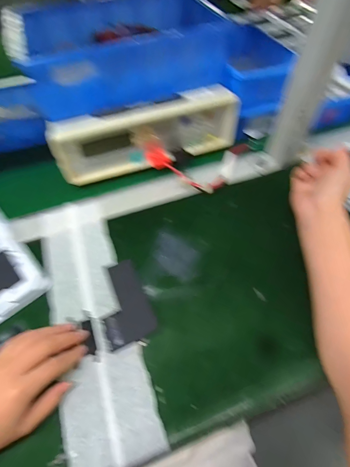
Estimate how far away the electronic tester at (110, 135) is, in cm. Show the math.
Edge pixels: (50, 152), (240, 109)
Actual size ≈ 31.6 cm
Apparent size = √((240 − 50)² + (152 − 109)²) = 195 px
Focal length ≈ 280 px
Depth = focal length × actual size / apparent size = 280 × 31.6 / 195 = 45.4 cm
